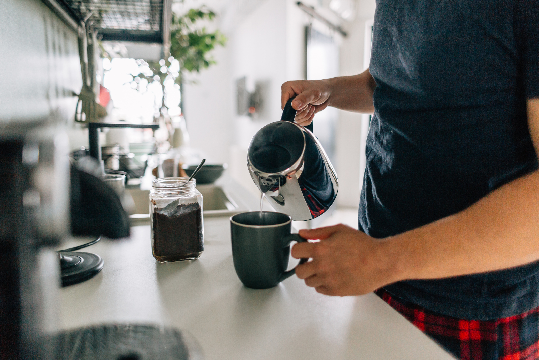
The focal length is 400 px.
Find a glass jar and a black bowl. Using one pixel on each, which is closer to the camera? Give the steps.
Glass jar: pixel (175, 219), depth ≈ 65.7 cm
Black bowl: pixel (206, 172), depth ≈ 136.0 cm
Depths: 65.7 < 136.0
Closer: glass jar
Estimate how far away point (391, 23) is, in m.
0.697
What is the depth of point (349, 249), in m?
0.473
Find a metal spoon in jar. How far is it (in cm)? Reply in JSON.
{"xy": [176, 201], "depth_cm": 67.1}
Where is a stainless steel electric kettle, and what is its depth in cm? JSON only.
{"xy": [292, 168], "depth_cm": 57.9}
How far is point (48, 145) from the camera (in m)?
0.329
